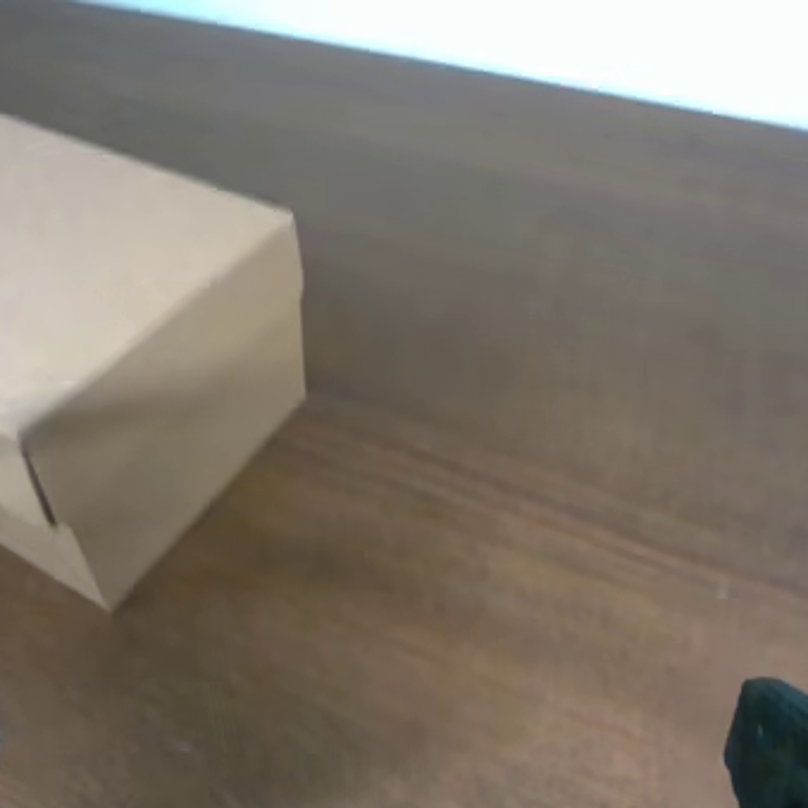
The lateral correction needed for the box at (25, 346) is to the left.
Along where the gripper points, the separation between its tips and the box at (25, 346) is 0.152 meters.
